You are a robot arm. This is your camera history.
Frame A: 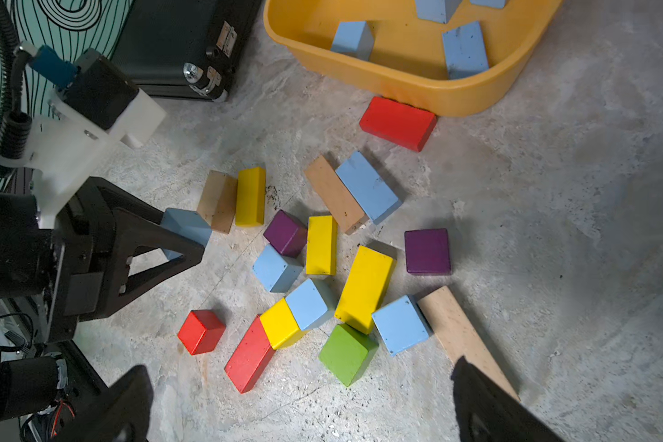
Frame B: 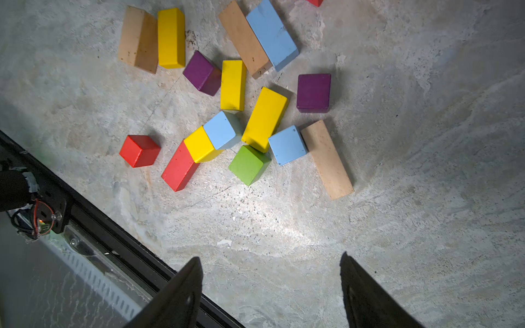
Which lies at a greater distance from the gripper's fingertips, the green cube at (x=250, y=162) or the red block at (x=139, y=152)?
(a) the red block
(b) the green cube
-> a
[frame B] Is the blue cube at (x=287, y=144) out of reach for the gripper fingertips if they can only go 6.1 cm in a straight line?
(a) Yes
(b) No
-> a
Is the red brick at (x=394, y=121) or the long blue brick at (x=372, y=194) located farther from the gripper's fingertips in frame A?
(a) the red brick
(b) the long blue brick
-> a
